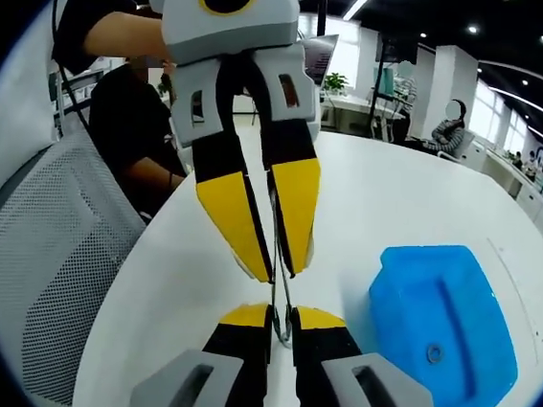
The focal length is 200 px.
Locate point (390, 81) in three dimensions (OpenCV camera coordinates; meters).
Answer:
(0.974, -1.053, 1.266)

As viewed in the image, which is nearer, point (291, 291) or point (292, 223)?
point (292, 223)

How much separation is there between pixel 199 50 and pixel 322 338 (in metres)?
0.158

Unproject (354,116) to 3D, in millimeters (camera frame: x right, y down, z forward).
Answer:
(1115, -1211, 2421)

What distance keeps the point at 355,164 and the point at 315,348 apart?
1.333 ft

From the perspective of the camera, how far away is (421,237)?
22.3cm

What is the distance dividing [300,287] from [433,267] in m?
0.139

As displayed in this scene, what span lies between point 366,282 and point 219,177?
170mm

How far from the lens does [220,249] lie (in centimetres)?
20.6

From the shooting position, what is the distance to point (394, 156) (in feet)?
1.580

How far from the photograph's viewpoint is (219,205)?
0.255ft

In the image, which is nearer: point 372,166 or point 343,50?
point 372,166

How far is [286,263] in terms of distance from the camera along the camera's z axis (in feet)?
0.267

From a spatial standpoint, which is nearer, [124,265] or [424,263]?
[424,263]

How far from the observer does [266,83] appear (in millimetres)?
93

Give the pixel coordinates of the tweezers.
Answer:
(283, 321)

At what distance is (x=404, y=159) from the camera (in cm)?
47.7

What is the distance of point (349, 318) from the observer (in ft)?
0.469
